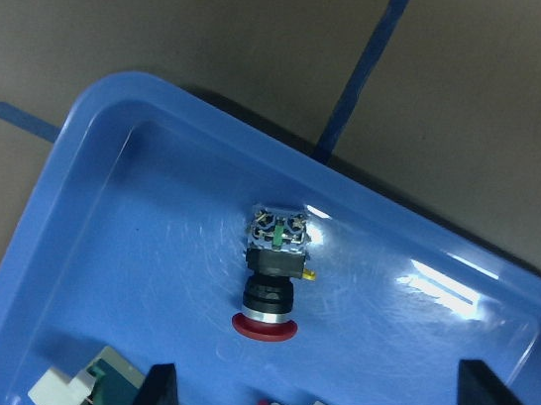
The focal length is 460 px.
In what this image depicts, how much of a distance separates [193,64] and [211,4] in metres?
0.034

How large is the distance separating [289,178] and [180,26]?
10.5cm

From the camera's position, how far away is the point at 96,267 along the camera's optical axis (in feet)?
0.907

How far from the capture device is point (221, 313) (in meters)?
0.282

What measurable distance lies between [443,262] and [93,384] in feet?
0.697

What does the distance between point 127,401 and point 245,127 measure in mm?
172

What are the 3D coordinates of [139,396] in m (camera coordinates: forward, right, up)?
(0.124, -0.036, -0.053)

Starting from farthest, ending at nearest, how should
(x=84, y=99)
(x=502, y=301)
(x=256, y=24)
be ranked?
(x=502, y=301) > (x=256, y=24) > (x=84, y=99)

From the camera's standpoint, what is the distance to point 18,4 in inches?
10.08

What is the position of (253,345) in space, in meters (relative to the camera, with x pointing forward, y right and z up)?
(0.285, -0.011, -0.089)

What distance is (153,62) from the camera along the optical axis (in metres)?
0.260

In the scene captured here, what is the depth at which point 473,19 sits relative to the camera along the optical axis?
0.257 meters

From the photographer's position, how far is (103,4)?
0.839ft

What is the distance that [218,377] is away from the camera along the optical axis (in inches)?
11.37

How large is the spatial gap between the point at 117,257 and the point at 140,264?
0.046 feet

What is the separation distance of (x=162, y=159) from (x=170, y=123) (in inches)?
0.92

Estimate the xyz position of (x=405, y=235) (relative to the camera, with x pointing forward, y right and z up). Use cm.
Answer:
(25.3, 7.5, -1.8)

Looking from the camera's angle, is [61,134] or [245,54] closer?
[61,134]

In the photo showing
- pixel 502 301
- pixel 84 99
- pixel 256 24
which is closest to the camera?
pixel 84 99

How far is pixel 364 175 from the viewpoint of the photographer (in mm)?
270

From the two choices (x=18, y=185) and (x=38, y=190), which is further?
(x=18, y=185)

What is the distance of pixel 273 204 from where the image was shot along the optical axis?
26.9 cm
